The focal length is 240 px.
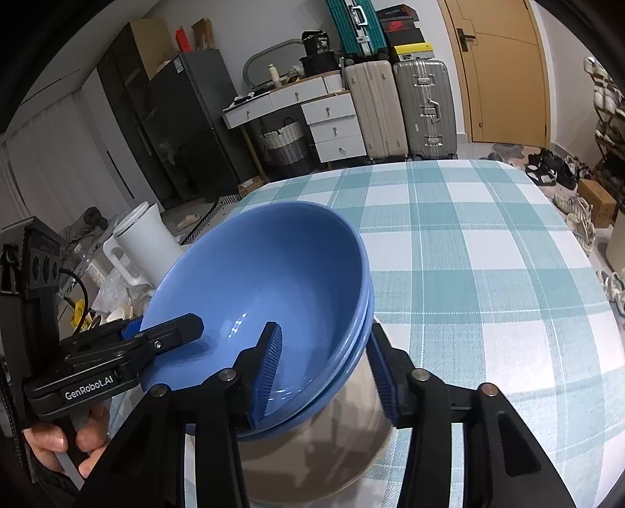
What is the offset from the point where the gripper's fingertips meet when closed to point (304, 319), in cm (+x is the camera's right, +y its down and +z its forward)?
(-1.6, 0.4, 5.5)

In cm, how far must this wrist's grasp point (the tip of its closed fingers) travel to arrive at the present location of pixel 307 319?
5.5

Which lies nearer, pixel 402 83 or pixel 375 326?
pixel 375 326

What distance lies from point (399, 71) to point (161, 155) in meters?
2.557

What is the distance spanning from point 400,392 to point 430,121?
1.844 meters

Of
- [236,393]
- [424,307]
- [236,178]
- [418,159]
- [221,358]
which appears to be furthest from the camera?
[236,178]

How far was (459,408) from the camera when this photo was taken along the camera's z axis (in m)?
0.061

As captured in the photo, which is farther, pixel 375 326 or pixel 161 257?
pixel 161 257

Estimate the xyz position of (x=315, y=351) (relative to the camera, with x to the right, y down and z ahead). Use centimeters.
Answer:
(-0.6, 5.8, 15.9)

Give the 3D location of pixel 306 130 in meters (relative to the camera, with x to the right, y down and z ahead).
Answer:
(-0.147, -1.197, 1.832)

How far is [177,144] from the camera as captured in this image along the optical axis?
6.168 feet

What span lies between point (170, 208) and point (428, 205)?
3.297 m

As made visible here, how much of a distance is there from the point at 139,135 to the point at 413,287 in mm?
3249

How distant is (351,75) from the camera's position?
4.134ft

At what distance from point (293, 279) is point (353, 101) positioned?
173.8cm

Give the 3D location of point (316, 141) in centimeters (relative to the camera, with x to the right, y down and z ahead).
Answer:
(-5.8, -102.5, 174.5)

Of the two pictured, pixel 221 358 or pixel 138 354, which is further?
pixel 221 358

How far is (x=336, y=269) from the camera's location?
6.72 inches

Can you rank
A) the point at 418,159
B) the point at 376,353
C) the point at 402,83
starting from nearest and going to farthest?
the point at 376,353 → the point at 402,83 → the point at 418,159

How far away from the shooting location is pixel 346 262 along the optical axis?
158 millimetres

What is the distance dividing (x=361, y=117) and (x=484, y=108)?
4.616 feet

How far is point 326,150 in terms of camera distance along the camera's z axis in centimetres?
178.5

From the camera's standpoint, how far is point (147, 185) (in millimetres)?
2382

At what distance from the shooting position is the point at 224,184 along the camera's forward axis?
213.0cm

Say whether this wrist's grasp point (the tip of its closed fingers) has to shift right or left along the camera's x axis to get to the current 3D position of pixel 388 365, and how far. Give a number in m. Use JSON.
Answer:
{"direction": "right", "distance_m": 0.023}

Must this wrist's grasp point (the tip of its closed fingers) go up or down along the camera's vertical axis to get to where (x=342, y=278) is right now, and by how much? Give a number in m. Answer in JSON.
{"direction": "up", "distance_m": 0.030}

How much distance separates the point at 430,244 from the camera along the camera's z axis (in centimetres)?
32.1
